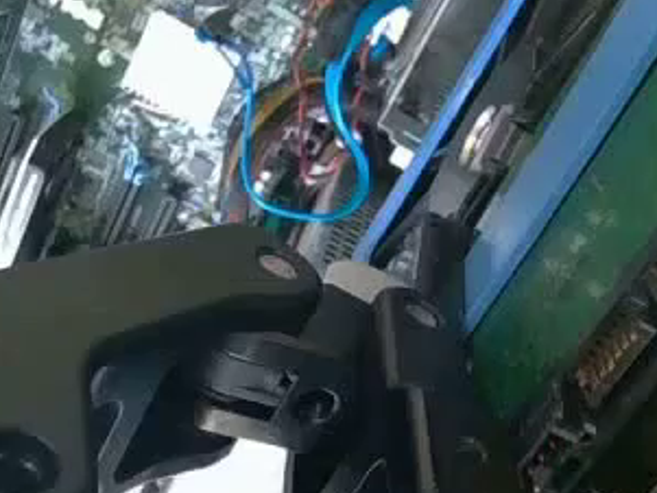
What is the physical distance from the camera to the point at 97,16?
44.2cm

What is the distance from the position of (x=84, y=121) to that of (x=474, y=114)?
12.65 inches

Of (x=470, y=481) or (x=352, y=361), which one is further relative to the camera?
(x=352, y=361)

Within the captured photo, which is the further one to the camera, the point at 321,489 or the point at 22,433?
the point at 321,489

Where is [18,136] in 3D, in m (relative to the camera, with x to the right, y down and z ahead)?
(-0.152, -0.054, 0.466)

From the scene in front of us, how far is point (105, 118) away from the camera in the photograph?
1.523 feet

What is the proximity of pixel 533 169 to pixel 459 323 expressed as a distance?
0.03 metres

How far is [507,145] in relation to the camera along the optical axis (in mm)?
156

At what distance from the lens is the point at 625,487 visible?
10.2cm

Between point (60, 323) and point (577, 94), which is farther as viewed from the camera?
point (577, 94)

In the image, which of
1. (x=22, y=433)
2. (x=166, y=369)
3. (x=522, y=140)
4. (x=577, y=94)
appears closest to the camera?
(x=22, y=433)

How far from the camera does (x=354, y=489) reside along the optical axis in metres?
0.10

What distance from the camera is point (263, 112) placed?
1.266ft

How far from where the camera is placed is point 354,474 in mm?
100

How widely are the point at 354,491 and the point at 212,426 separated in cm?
2.0

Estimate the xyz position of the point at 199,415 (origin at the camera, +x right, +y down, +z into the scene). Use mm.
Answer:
(-15, 20, 105)

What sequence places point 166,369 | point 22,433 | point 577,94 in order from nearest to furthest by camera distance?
1. point 22,433
2. point 166,369
3. point 577,94

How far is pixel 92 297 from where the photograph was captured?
0.09 meters

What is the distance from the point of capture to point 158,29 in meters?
0.43

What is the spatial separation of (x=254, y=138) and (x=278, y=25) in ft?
0.24

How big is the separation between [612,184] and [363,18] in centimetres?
23.6

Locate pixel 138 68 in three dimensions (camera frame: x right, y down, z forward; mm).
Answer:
(-89, -84, 443)

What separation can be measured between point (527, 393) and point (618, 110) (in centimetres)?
4.0
